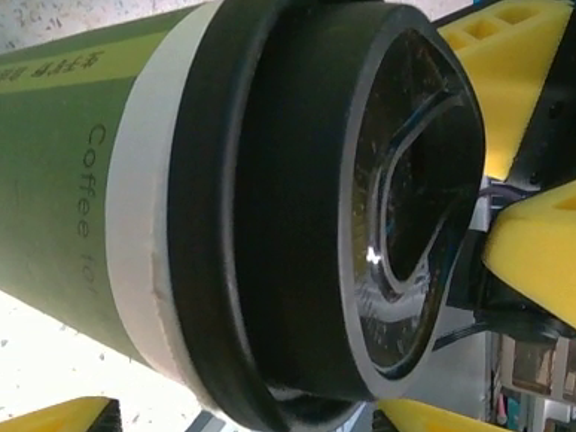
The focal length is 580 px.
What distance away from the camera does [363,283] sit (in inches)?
3.65

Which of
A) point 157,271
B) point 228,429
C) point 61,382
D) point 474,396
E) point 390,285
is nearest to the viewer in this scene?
point 157,271

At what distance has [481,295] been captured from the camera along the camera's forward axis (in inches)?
16.75

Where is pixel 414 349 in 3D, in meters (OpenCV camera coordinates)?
(0.023, 0.025, 0.109)

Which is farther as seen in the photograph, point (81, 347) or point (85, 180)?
point (81, 347)

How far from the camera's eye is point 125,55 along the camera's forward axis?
0.309 feet

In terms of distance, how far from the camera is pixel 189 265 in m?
0.075

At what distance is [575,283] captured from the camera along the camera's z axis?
119 mm

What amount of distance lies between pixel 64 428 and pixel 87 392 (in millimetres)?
151

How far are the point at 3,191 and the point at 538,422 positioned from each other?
1.493 metres

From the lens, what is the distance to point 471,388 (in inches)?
32.71

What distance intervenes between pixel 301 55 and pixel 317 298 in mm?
34

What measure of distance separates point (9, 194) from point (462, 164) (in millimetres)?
89

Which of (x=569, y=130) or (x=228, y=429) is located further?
(x=228, y=429)

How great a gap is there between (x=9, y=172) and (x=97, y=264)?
31 millimetres

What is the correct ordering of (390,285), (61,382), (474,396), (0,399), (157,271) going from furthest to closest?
(474,396)
(61,382)
(0,399)
(390,285)
(157,271)

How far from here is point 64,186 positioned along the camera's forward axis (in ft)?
0.298

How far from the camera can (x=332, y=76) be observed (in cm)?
7.8

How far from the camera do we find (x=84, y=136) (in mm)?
89

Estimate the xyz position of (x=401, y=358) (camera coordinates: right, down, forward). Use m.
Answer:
(0.019, 0.025, 0.103)

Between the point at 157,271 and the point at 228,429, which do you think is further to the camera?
the point at 228,429

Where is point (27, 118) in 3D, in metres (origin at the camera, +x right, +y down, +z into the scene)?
(-0.048, -0.018, 0.103)

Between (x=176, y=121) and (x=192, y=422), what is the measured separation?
230 mm
